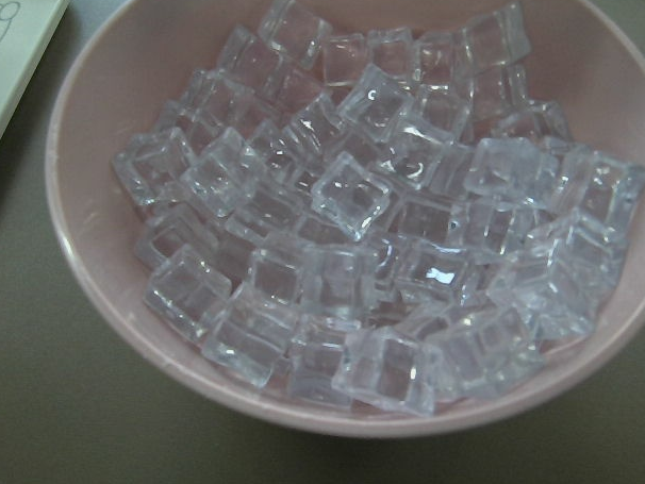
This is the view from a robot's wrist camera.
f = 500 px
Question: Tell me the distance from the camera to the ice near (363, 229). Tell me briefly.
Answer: Maybe 19.2 centimeters.

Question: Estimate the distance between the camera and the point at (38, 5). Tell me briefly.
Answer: 32.0 centimeters, roughly.

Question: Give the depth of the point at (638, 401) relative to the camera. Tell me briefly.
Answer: Somewhere near 21.3 centimeters.

